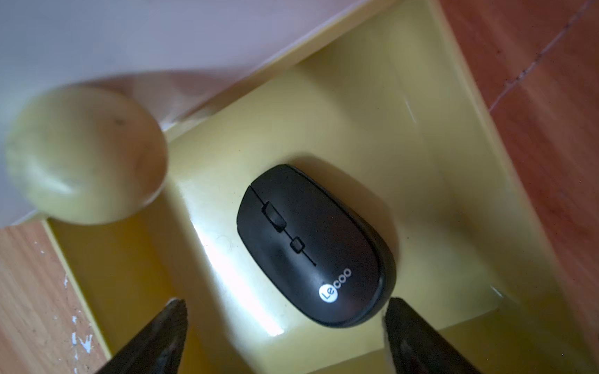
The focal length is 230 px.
Query: In terms of depth, which comes first from the camera: the black mouse at (x=311, y=246) or the surface at (x=205, y=239)?
Result: black mouse at (x=311, y=246)
Query: Distance of the surface at (x=247, y=208) from the lens? [cm]
Result: 13.6
Query: distance from camera to the open yellow drawer at (x=426, y=135)? [cm]
Result: 13.5
Query: Tell me the distance from the camera to the surface at (x=270, y=369). [cm]
Result: 16.8
Query: Is distance camera to the surface at (x=275, y=165) smaller than 20 cm? Return a boolean.
Result: True
Query: Relative to the camera, is the surface at (x=532, y=0) farther off than the surface at (x=129, y=188)? Return a boolean.
Result: True
